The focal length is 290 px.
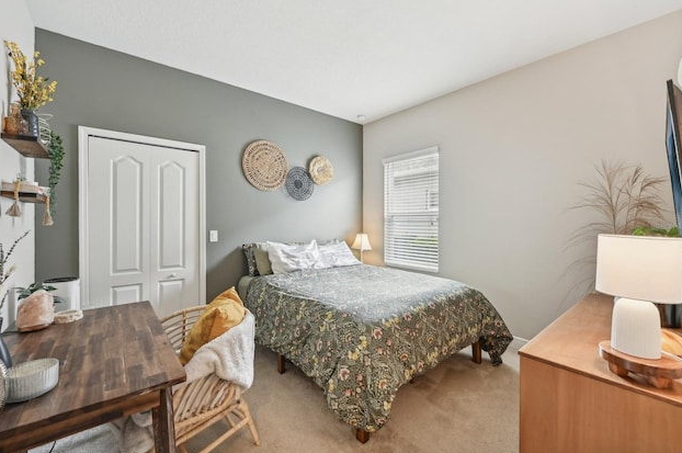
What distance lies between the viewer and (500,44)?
7.86 ft

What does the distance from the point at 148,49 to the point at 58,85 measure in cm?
74

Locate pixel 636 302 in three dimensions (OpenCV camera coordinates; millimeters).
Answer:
(1117, 286, 1093)

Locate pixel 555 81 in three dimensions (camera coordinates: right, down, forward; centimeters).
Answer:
(190, -128, 255)

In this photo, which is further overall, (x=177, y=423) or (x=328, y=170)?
(x=328, y=170)

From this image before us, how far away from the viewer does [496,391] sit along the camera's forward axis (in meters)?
2.12

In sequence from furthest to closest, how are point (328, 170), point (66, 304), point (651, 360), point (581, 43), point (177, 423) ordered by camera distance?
point (328, 170)
point (581, 43)
point (66, 304)
point (177, 423)
point (651, 360)

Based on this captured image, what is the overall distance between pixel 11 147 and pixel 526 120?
3.84 meters

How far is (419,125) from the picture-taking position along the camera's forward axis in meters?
3.59

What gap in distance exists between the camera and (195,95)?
2895 millimetres

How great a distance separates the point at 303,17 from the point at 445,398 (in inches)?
115

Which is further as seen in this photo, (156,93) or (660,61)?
(156,93)

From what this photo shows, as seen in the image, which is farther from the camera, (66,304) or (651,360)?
(66,304)

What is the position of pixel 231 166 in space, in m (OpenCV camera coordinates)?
(-1.20, -0.67, 3.15)

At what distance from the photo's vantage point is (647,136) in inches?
84.5

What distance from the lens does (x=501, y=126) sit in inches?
114

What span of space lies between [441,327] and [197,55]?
9.96 ft

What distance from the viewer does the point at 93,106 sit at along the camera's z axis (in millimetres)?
2394

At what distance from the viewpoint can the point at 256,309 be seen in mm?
2645

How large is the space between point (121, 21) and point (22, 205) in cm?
148

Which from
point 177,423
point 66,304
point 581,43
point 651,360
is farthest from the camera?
point 581,43

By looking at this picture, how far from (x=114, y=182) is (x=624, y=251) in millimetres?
3363

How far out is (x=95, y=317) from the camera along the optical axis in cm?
155
